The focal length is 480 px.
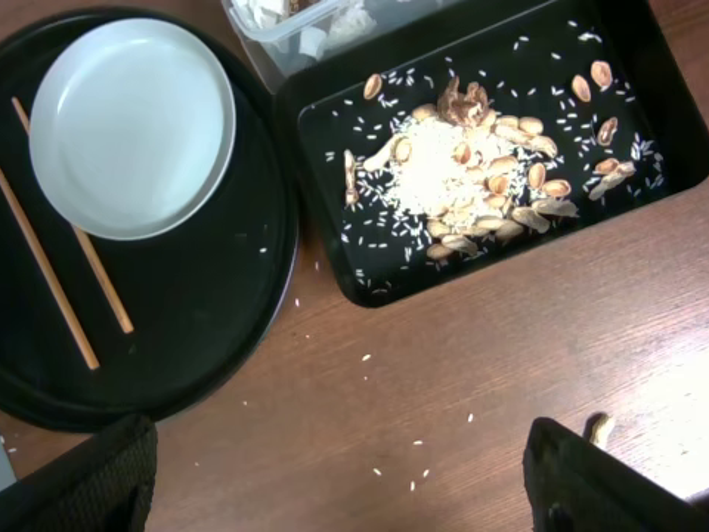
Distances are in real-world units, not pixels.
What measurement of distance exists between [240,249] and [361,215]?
4.10 inches

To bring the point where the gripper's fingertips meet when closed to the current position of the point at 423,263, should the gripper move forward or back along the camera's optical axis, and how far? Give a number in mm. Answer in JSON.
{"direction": "forward", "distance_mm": 285}

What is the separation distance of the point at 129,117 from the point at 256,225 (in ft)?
0.500

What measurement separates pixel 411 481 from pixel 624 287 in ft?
0.723

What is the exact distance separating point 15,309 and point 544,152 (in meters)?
0.471

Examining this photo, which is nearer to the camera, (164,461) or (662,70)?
(662,70)

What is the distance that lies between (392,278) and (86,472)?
1.056 feet

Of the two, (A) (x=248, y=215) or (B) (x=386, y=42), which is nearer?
(B) (x=386, y=42)

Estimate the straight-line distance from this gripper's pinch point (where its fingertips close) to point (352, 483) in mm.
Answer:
319

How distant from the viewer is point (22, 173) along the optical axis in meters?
0.423

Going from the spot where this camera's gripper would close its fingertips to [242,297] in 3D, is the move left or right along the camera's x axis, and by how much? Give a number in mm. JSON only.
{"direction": "left", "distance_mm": 88}

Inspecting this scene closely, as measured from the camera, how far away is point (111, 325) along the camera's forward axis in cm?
40.5

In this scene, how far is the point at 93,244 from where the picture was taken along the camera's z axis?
41.1cm

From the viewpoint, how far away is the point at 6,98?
42.8 centimetres

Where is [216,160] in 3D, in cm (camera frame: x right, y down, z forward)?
(-11.7, -8.9, 40.0)

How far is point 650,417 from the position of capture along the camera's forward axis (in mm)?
360

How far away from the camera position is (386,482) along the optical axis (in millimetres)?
379

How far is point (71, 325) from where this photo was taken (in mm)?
406

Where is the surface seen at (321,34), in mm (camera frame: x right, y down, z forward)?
(-25, -174, 358)

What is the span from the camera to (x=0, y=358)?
41.6 centimetres

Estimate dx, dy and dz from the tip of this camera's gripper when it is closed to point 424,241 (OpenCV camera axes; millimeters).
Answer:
(59, -54, 286)

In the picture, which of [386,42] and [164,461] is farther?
[164,461]

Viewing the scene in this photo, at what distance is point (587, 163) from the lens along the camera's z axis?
371 mm

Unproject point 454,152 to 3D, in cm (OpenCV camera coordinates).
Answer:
(7.8, -8.9, 37.8)

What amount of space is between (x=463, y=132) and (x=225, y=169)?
0.633ft
